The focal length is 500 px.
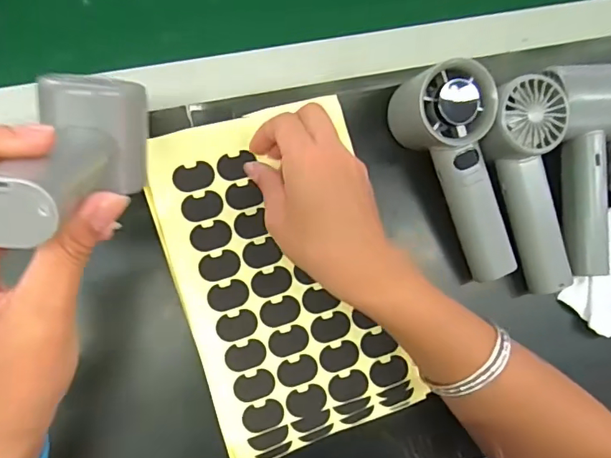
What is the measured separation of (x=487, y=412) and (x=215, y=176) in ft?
0.81

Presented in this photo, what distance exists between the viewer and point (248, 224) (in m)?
0.36

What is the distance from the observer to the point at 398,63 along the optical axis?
38.5cm

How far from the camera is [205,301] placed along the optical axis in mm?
342

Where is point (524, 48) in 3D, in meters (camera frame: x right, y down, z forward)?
(0.174, -0.143, 0.417)

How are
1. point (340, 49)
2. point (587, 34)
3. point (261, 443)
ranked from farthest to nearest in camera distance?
point (587, 34), point (340, 49), point (261, 443)

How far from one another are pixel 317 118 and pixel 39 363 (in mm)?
224

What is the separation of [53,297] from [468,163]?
278 mm

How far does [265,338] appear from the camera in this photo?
348 mm

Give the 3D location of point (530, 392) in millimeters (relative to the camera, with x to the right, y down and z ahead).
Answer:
(143, 105, 322)

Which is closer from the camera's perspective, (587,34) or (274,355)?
(274,355)

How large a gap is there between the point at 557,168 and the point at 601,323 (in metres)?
0.13

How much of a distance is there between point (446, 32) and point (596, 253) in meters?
0.20

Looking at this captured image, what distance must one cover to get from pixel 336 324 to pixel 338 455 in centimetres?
9.7

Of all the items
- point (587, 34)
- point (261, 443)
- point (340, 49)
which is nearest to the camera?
point (261, 443)

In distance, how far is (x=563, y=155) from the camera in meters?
0.39

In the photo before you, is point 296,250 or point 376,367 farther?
point 376,367

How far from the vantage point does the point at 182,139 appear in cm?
35.2

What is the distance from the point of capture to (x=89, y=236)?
188 millimetres

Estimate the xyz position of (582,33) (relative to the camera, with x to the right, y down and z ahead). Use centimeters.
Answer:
(22.3, -15.7, 42.5)

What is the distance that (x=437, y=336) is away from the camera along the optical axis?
0.30 meters

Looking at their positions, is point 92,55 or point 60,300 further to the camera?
point 92,55

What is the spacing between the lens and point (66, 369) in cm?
18.8
